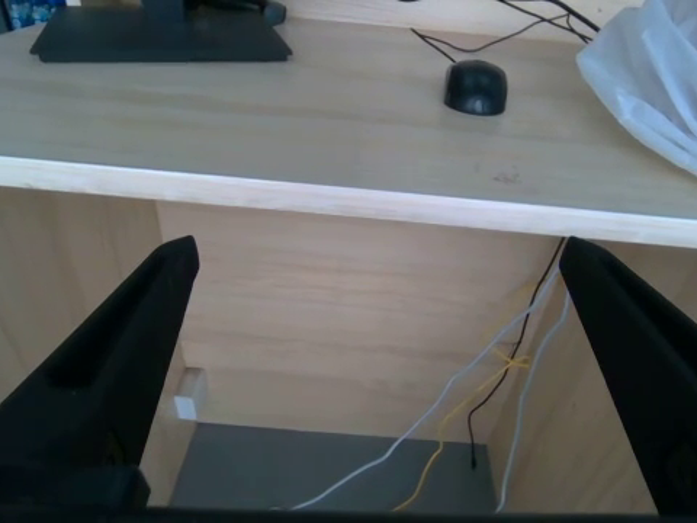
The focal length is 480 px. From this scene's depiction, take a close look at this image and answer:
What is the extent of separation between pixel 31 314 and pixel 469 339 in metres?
0.717

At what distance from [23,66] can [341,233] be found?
0.484 metres

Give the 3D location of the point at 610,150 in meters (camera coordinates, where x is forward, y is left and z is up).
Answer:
(0.334, -0.183, 0.077)

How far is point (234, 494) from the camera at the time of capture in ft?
3.316

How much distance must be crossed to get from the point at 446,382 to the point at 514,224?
2.609 feet

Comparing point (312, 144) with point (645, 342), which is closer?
point (645, 342)

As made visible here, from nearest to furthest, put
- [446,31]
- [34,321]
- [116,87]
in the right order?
1. [116,87]
2. [34,321]
3. [446,31]

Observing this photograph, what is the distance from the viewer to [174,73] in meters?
0.409

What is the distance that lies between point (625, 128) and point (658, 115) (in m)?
0.053

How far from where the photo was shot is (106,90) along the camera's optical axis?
36.4 cm

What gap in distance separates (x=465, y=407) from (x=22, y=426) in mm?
1052

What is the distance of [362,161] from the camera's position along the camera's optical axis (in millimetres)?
292

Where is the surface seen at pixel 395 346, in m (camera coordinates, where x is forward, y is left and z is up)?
(0.948, -0.094, -0.171)

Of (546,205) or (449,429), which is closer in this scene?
(546,205)

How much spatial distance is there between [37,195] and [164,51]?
0.203 m

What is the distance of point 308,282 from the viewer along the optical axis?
855mm

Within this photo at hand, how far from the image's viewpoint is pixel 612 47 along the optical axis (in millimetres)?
379

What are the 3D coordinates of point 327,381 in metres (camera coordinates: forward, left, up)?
(1.024, 0.045, -0.260)

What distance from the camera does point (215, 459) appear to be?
106.1 centimetres

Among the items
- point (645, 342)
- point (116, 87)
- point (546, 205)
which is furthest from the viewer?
point (116, 87)

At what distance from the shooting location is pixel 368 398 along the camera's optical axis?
105.3cm

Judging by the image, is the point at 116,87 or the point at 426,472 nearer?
the point at 116,87

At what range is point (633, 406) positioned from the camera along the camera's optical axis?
0.328 feet
